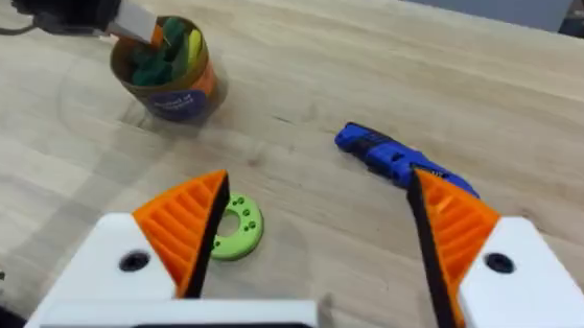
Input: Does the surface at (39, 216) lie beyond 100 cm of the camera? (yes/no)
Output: no
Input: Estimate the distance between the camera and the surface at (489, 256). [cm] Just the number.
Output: 13.1
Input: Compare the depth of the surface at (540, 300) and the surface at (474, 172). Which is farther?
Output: surface at (474, 172)
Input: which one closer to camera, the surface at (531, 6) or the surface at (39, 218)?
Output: surface at (39, 218)
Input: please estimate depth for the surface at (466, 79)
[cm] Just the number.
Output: 58.9
